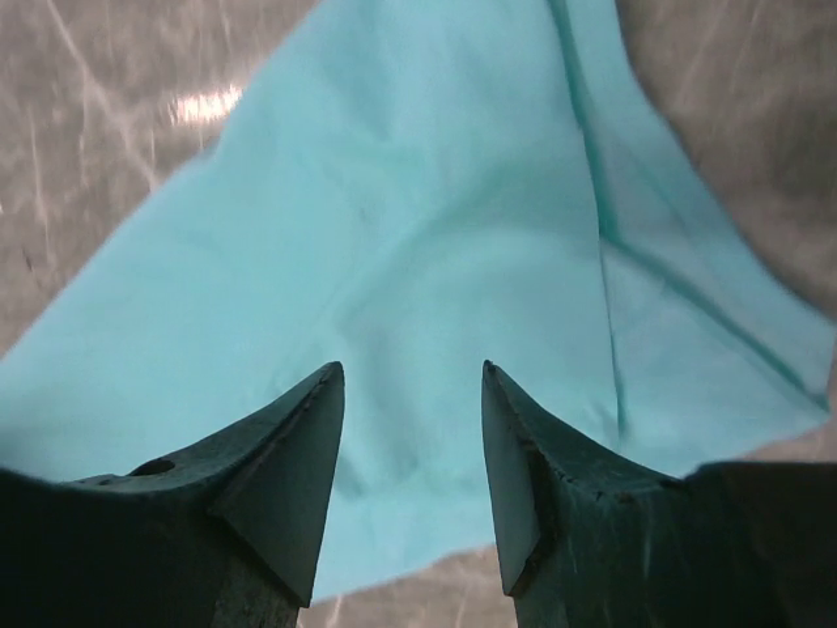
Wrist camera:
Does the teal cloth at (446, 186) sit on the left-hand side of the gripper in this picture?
No
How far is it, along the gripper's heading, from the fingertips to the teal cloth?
Approx. 3.4 inches
